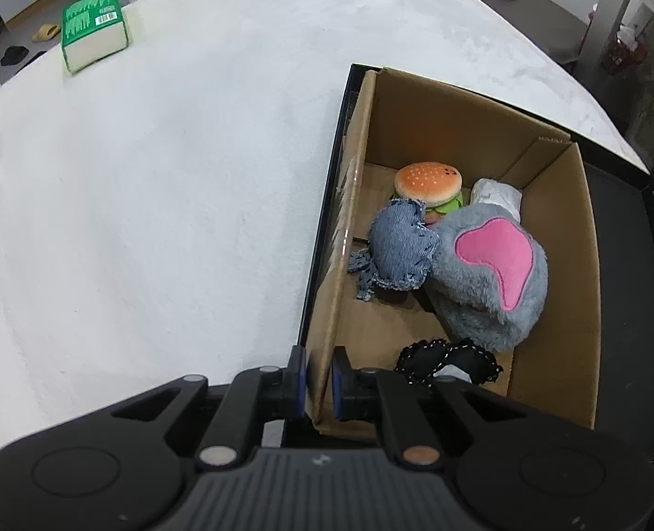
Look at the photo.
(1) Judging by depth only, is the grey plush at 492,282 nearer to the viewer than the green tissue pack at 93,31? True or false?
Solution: True.
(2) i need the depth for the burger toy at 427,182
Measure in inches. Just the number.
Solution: 8.0
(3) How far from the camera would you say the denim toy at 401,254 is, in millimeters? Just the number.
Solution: 183
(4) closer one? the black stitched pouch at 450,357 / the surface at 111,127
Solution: black stitched pouch at 450,357
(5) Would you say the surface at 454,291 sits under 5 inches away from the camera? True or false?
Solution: False.
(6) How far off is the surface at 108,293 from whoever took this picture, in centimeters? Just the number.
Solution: 21.7
